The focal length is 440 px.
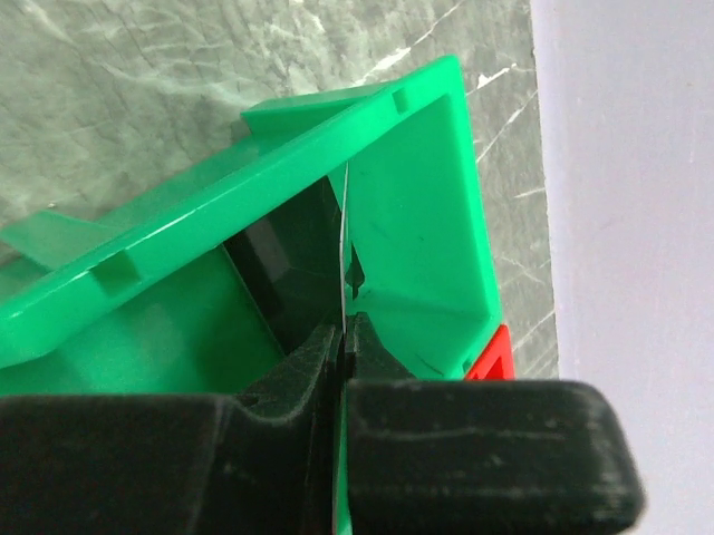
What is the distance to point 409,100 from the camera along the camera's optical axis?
5.10 inches

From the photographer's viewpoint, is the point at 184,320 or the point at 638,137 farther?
the point at 638,137

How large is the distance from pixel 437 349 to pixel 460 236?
1.94 inches

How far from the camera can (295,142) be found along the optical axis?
0.104 metres

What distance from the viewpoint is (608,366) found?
0.520 meters

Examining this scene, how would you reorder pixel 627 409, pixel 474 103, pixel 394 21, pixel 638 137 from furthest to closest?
pixel 627 409 > pixel 638 137 > pixel 474 103 > pixel 394 21

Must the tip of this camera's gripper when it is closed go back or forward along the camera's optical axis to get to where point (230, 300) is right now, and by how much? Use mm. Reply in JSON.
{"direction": "forward", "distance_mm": 34}

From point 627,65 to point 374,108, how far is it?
33.4 centimetres

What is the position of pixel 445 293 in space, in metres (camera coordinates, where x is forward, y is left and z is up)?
(0.202, -0.037, -0.013)

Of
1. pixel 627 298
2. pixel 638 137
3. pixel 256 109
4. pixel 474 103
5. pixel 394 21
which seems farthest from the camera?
pixel 627 298

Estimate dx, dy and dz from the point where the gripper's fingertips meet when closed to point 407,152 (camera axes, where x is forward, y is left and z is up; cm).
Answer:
(1.8, -1.9, 6.0)

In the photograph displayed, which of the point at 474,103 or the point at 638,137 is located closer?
the point at 474,103

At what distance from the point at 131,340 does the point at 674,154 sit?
418mm

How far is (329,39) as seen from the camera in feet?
0.672

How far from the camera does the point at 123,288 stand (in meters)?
0.080

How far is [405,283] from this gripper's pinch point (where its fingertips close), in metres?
0.071

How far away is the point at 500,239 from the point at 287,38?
0.801 ft

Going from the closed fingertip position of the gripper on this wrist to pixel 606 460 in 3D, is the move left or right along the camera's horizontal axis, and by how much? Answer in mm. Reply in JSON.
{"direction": "right", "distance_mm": 20}

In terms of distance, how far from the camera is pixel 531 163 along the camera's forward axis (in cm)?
39.2

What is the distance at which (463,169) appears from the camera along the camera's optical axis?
0.520 feet

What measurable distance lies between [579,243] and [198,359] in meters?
0.413

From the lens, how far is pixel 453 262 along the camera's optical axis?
0.187m

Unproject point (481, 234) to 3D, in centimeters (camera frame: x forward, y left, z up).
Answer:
(17.5, -4.6, 1.2)

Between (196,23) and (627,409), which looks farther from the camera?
(627,409)

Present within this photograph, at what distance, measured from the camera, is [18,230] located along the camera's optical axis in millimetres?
121

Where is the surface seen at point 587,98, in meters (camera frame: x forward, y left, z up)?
(0.383, -0.195, 0.146)

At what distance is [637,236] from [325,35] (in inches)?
14.30
